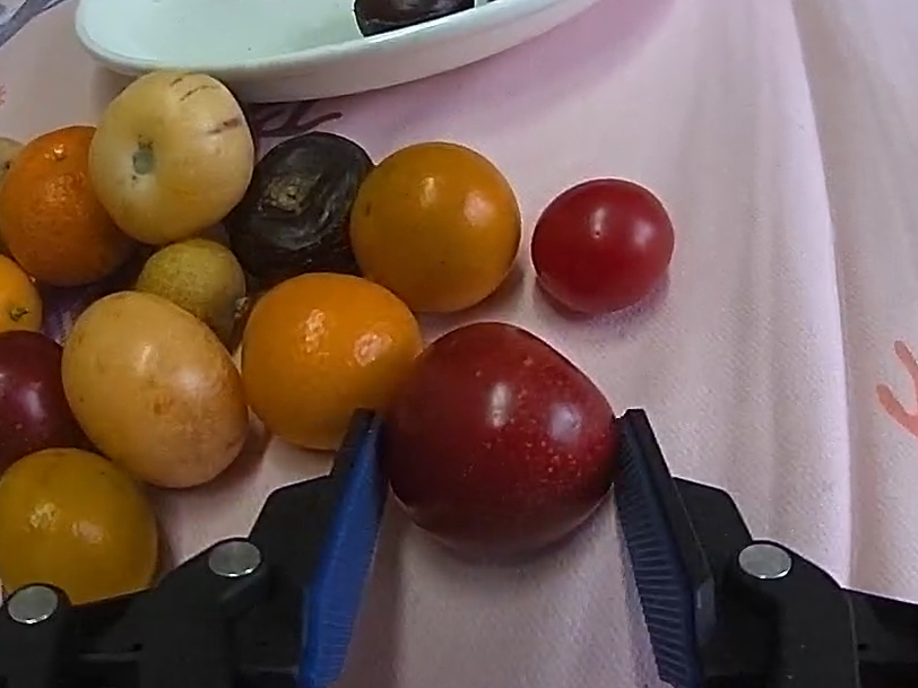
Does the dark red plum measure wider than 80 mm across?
no
